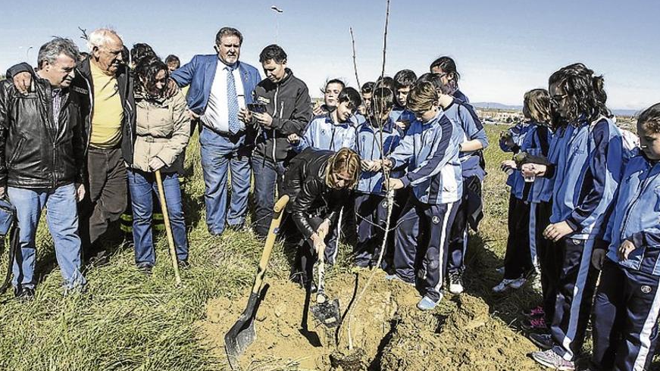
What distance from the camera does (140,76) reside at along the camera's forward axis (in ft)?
11.9

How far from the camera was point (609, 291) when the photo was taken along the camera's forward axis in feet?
8.58

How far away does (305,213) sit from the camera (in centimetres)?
335

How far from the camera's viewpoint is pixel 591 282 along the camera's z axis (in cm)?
283

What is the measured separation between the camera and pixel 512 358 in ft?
10.3

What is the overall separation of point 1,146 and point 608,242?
12.9 feet

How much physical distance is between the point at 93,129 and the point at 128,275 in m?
1.22

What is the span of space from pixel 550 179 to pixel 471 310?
4.11ft

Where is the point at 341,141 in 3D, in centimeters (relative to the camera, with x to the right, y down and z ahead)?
(10, -40, 414)

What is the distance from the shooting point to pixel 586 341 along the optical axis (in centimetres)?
335

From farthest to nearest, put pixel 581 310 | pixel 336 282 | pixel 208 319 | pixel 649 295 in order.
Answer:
pixel 336 282
pixel 208 319
pixel 581 310
pixel 649 295

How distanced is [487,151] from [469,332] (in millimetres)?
11897

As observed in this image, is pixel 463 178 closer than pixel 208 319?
No

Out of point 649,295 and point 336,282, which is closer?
point 649,295

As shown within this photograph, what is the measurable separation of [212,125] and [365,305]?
7.49ft

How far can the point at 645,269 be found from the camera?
2.39 meters

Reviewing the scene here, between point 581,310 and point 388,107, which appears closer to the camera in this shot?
point 581,310

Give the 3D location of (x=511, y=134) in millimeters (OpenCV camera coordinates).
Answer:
(1871, -528, 4643)

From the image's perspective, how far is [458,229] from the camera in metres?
3.94

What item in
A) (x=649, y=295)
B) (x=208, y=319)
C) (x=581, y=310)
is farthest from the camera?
(x=208, y=319)

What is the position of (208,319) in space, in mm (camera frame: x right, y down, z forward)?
(-932, 1034, 3462)

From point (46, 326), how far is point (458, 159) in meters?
3.29

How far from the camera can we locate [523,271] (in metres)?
4.26
